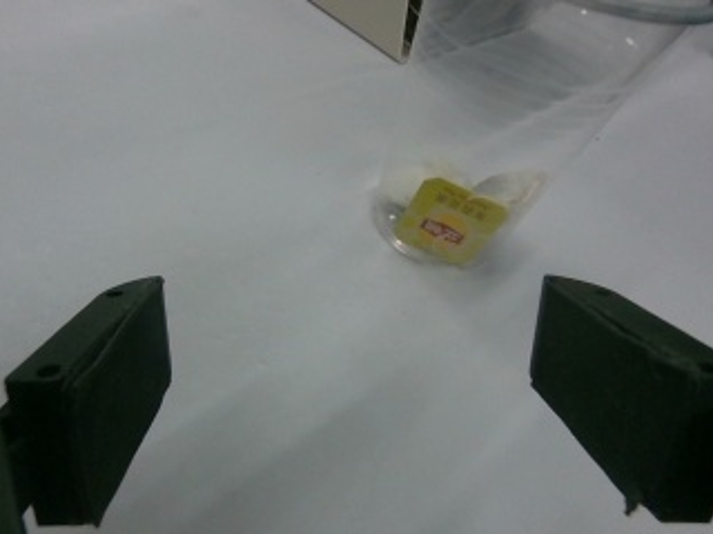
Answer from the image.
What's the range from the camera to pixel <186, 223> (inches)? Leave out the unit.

6.3

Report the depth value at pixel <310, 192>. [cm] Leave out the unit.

18.5

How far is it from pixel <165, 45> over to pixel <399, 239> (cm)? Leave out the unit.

15.5

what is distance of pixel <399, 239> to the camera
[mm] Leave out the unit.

173

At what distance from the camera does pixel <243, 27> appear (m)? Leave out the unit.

0.255

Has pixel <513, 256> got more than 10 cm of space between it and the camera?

Yes.

